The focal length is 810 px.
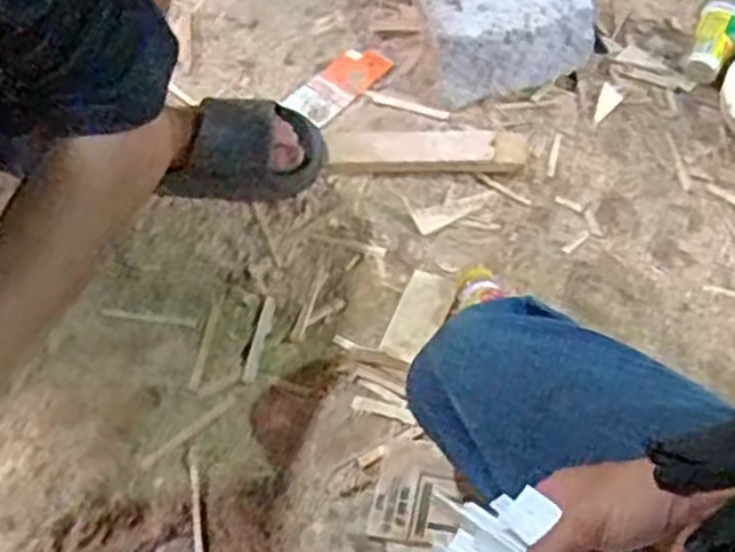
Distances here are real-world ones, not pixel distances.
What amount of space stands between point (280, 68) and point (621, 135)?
0.41 metres

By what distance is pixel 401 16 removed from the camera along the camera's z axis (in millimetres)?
998

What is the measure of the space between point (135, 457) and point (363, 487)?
19.3 cm

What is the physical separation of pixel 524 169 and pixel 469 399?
14.77 inches

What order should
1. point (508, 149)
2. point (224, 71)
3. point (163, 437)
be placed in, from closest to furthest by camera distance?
point (163, 437)
point (508, 149)
point (224, 71)

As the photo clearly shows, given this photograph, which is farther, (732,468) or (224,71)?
(224,71)

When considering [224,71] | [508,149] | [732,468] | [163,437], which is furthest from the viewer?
[224,71]

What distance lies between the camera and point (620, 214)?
0.81 m

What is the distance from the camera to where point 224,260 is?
2.791 ft

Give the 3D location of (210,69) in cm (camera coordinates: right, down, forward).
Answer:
(-17.5, -24.4, 99.2)

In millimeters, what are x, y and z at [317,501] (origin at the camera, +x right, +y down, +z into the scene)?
(-35, 184, 697)

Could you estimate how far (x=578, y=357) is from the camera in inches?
20.69

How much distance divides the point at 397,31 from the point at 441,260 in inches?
13.12

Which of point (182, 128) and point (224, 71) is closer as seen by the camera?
point (182, 128)

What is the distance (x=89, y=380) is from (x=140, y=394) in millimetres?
55

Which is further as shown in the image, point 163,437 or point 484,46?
point 484,46

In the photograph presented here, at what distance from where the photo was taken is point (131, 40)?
24.90 inches

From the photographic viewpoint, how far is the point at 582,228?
807 mm

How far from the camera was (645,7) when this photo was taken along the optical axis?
39.26 inches

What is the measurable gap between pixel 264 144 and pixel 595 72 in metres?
0.39

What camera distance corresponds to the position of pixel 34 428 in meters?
0.77

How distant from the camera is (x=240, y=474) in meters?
0.72

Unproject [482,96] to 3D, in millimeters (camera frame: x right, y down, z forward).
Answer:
(133, -205, 902)
